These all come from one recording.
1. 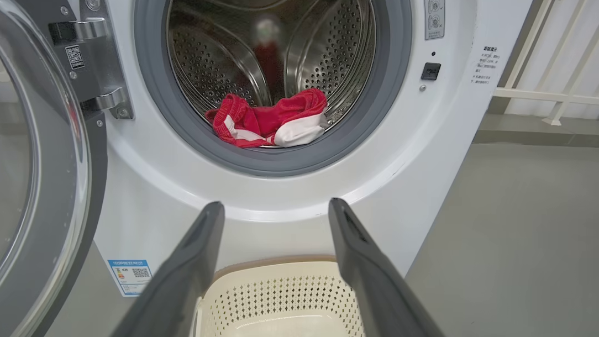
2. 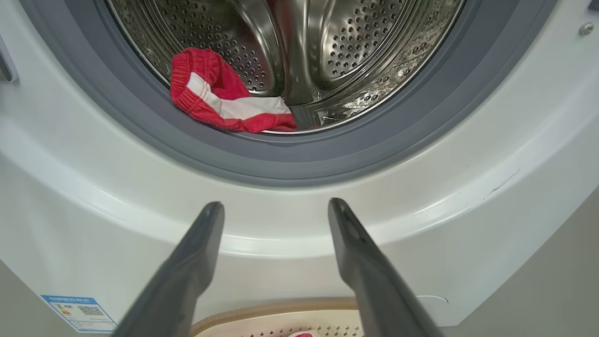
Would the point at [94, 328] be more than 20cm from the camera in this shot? Yes.
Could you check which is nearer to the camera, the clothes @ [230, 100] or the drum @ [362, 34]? clothes
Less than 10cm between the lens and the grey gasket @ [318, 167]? No.
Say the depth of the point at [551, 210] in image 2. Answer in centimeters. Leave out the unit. 26.1
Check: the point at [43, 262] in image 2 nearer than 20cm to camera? No.
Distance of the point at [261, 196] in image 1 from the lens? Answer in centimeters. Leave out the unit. 42.4
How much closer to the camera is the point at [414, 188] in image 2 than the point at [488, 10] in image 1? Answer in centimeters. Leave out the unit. 5.7
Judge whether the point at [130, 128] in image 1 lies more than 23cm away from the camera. Yes.
